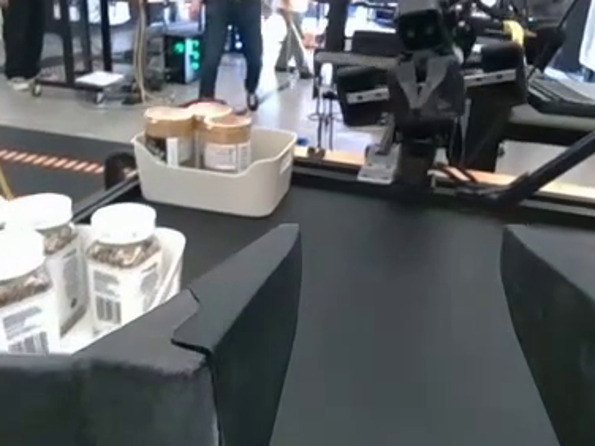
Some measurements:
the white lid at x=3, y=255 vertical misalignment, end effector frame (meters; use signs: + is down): 0.107
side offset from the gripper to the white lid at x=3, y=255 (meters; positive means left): 0.232
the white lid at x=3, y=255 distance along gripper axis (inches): 7.3
